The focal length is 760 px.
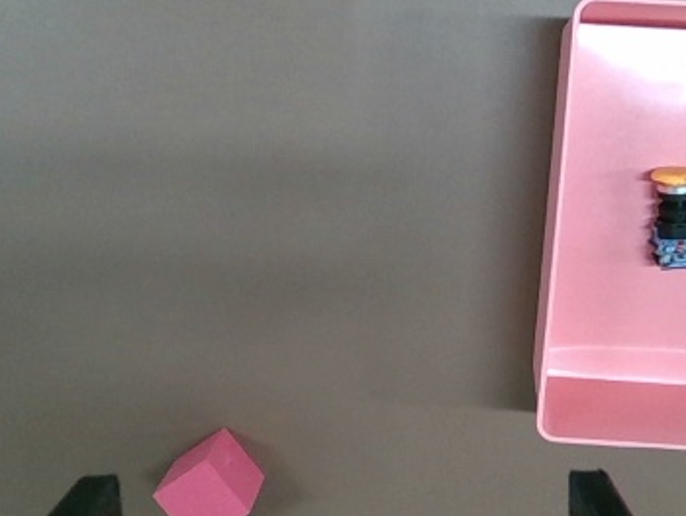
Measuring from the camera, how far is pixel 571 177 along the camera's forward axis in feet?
1.998

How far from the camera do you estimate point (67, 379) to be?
0.710 meters

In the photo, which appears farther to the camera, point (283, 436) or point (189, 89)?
point (283, 436)

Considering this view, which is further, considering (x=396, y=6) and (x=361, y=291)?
(x=361, y=291)

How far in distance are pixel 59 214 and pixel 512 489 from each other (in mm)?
466

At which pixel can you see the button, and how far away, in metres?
(675,216), 0.583 metres

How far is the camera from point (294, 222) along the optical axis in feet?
2.123

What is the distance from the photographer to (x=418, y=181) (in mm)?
626

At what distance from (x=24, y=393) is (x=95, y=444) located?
0.079 metres

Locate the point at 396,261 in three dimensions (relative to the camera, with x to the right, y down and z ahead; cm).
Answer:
(4.6, 0.3, 64.5)

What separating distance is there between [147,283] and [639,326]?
42.5 centimetres

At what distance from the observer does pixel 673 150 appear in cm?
59.1

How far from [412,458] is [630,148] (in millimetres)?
329

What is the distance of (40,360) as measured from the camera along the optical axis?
0.708m

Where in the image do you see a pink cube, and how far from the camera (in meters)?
[210,489], 0.648 meters

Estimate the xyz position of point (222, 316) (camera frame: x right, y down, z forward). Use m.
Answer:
(-0.104, 0.051, 0.676)

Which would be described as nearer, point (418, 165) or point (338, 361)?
point (418, 165)

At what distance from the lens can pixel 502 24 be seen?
23.11 inches

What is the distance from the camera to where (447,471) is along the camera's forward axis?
68.7 cm
